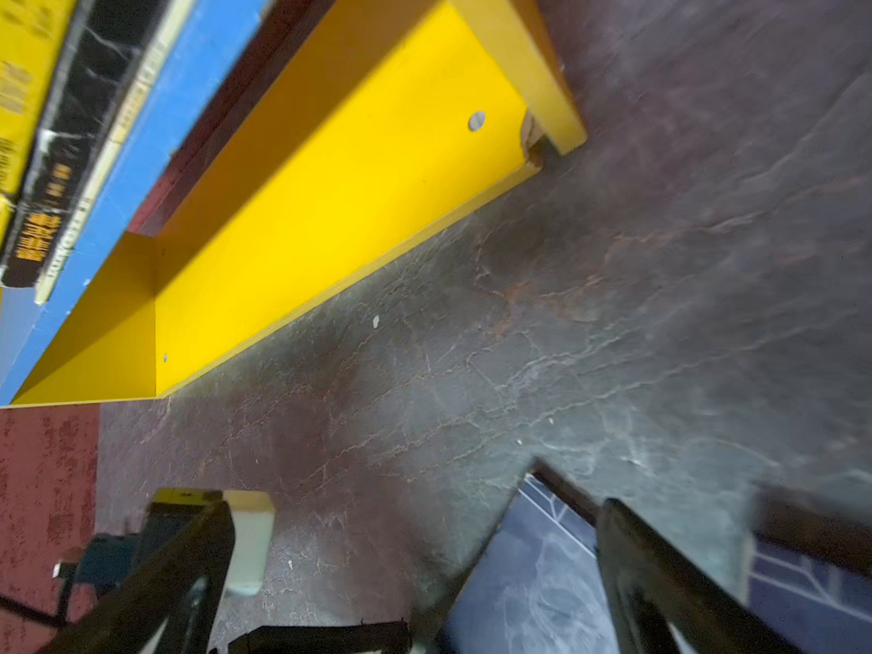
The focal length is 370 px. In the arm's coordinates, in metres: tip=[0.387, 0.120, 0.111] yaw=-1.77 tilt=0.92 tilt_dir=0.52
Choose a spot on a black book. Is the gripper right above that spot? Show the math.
Black book: pixel (118, 15)
Going straight down, the gripper lands at: (547, 462)
Error right in the picture ~ -0.034 m
Error up in the picture ~ 0.113 m
Picture right, in the arm's axes = (cos(yaw), sin(yaw)) = (cos(-1.77), sin(-1.77)) = (-0.198, -0.980)
Picture up, in the arm's axes = (-sin(yaw), cos(yaw)) = (0.980, -0.198)
Move = error right * picture right + error up * picture up = -0.034 * (-0.198, -0.980) + 0.113 * (0.980, -0.198) = (0.117, 0.011) m
New position = tip + move = (0.387, 0.120) + (0.117, 0.011) = (0.504, 0.131) m
Length of the move = sqrt(0.117**2 + 0.011**2) = 0.118 m
Lined up (within 0.02 m)? 0.118 >= 0.02, so no
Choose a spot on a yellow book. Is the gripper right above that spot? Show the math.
Yellow book: pixel (14, 20)
Going straight down, the gripper lands at: (547, 462)
Error right in the picture ~ -0.049 m
Error up in the picture ~ 0.111 m
Picture right, in the arm's axes = (cos(yaw), sin(yaw)) = (cos(-1.77), sin(-1.77)) = (-0.198, -0.980)
Picture up, in the arm's axes = (-sin(yaw), cos(yaw)) = (0.980, -0.198)
Move = error right * picture right + error up * picture up = -0.049 * (-0.198, -0.980) + 0.111 * (0.980, -0.198) = (0.118, 0.026) m
New position = tip + move = (0.387, 0.120) + (0.118, 0.026) = (0.505, 0.146) m
Length of the move = sqrt(0.118**2 + 0.026**2) = 0.121 m
Lined up (within 0.02 m)? 0.121 >= 0.02, so no
